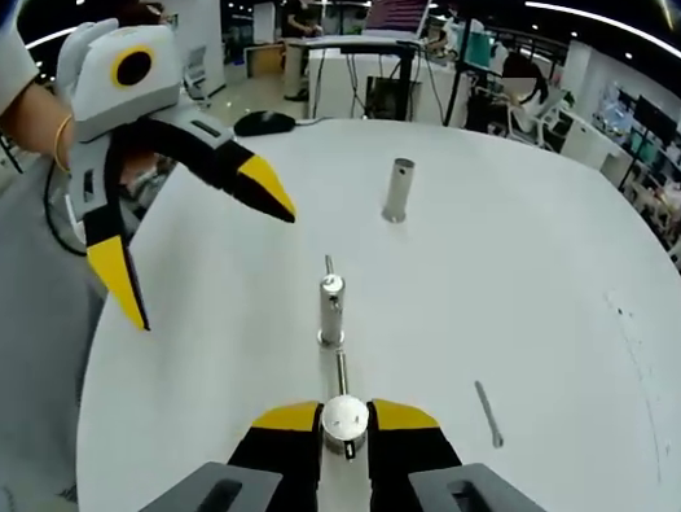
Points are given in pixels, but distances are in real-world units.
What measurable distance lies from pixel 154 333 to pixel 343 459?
169 millimetres

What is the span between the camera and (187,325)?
0.607 feet

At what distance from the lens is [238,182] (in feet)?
0.501

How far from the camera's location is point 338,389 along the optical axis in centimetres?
15.9

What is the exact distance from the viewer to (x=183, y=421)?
5.29 inches

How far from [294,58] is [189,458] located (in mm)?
3813

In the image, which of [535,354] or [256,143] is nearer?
[535,354]

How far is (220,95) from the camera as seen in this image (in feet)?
11.940

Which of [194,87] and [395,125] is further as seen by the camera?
[194,87]

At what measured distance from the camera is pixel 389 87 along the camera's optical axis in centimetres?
187.6

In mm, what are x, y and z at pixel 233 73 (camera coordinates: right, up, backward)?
(-2032, 3605, -4191)

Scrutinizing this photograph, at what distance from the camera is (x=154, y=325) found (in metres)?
0.182

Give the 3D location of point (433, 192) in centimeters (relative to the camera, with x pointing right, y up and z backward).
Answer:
(11.5, 8.1, -32.4)

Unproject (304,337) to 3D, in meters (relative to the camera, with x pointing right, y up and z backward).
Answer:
(-0.025, -0.057, -0.186)

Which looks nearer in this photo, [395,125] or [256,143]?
[256,143]

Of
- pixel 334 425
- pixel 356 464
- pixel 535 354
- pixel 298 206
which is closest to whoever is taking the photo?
pixel 334 425

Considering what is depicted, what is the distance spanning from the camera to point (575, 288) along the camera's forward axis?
0.752 feet

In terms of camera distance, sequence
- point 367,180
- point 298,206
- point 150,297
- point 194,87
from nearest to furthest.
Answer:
point 150,297
point 298,206
point 367,180
point 194,87

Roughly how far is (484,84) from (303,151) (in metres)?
2.118

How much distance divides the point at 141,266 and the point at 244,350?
153 millimetres

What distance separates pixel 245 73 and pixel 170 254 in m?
5.665

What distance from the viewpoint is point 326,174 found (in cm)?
33.9

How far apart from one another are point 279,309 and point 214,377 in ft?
0.233
